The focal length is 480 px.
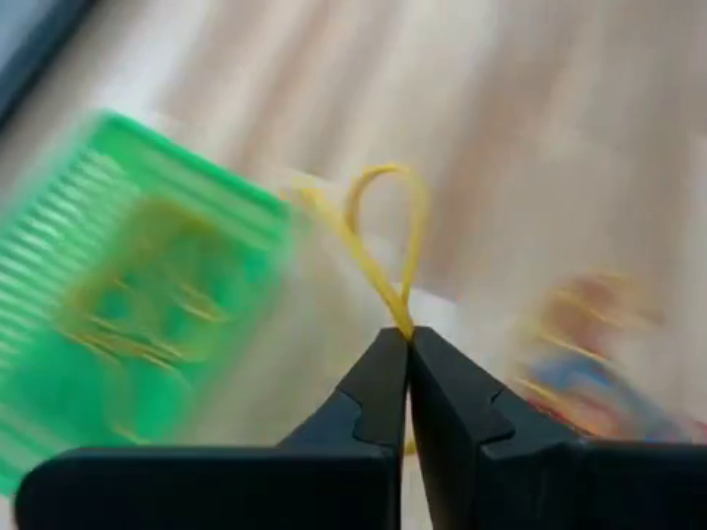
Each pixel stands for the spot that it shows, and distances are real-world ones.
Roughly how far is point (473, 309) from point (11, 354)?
0.772ft

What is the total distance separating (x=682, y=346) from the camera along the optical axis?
0.264m

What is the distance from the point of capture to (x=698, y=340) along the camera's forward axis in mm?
265

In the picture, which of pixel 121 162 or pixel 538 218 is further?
pixel 538 218

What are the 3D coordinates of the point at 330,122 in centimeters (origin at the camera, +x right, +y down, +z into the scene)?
(-1.4, -8.9, 30.1)

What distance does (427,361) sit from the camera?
0.279ft

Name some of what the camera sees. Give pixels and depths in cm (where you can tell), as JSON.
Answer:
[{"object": "green basket", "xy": [96, 339], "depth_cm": 24.1}, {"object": "yellow rubber band", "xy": [385, 234]}]

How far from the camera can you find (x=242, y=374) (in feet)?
0.809

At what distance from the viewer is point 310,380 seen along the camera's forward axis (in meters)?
0.247

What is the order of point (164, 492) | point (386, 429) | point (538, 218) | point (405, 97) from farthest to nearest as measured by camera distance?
point (405, 97) > point (538, 218) > point (386, 429) > point (164, 492)

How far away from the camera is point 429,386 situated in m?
0.080

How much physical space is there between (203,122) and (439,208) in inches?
6.04

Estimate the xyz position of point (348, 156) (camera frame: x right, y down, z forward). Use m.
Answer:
(-0.003, -0.066, 0.294)

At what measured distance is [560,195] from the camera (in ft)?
0.961

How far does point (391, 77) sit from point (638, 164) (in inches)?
6.74

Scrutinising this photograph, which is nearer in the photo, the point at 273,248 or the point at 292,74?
the point at 273,248

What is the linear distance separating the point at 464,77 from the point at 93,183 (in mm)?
235

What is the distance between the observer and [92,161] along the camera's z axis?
22.8cm
